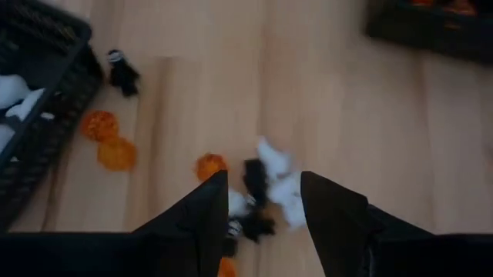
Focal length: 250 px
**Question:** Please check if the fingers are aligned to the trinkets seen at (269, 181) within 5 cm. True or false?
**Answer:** true

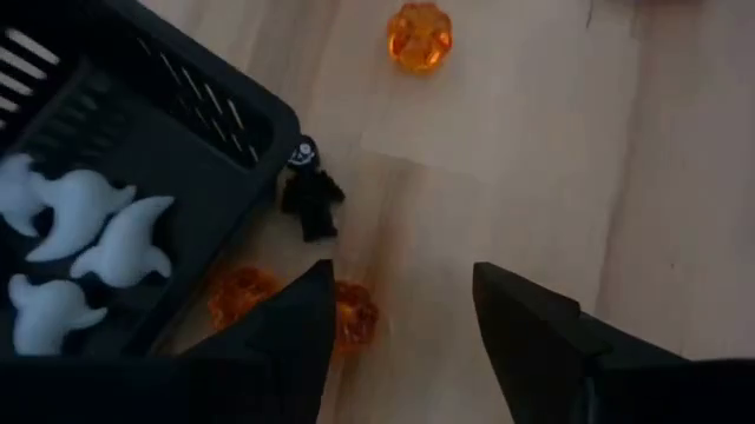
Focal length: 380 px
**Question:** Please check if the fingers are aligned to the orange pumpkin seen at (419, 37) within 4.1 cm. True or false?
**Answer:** false

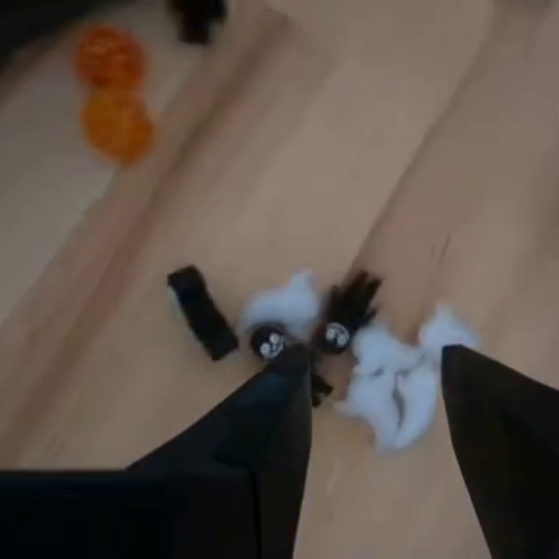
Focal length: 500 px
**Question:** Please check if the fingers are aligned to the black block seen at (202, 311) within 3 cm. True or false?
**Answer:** false

